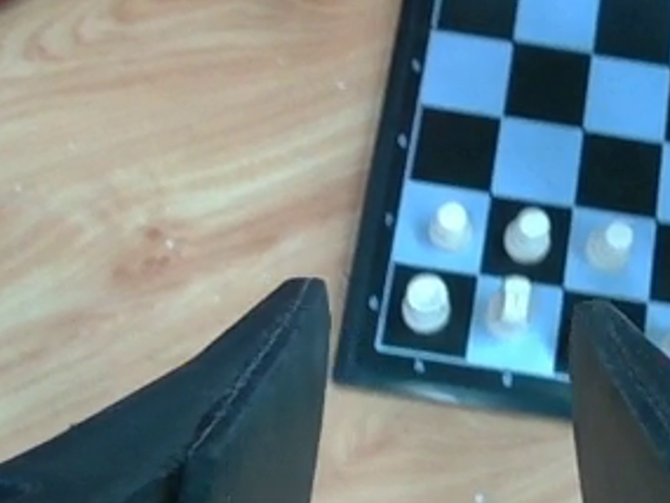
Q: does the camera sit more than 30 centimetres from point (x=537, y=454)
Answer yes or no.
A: Yes
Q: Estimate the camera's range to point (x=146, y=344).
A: ~38.9 centimetres
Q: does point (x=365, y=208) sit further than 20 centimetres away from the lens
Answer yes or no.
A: Yes
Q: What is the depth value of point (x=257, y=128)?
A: ~40.7 centimetres
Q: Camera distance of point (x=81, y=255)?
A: ~39.9 centimetres
